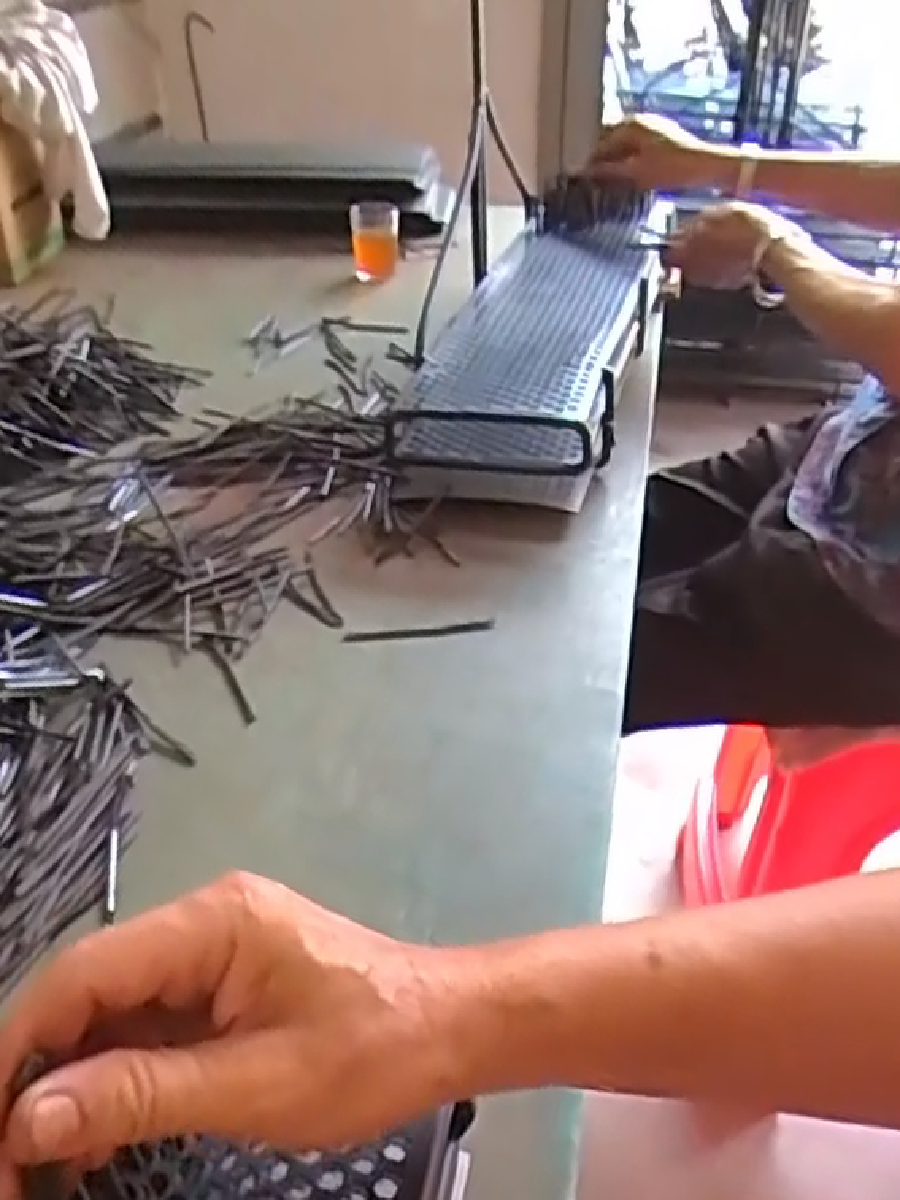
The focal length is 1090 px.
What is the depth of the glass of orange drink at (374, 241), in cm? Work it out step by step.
Edges: (375, 201), (375, 282)
Actual size ≈ 9.5 cm
Apparent size = 282 − 201 = 81 px
Depth = focal length × actual size ÷ apparent size = 1090 × 9.5 ÷ 81 = 127.8 cm
